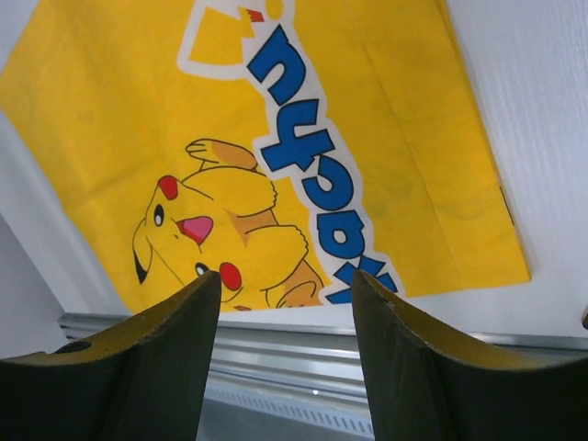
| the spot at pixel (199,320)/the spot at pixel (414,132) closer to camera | The spot at pixel (199,320) |
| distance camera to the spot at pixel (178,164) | 36.3 cm |
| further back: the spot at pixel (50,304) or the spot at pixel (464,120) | The spot at pixel (50,304) |
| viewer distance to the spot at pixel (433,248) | 26.8 cm |
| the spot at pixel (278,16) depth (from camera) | 24.7 cm |
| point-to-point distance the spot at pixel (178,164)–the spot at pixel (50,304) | 65.8 cm |
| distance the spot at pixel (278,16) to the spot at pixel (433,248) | 19.9 cm |
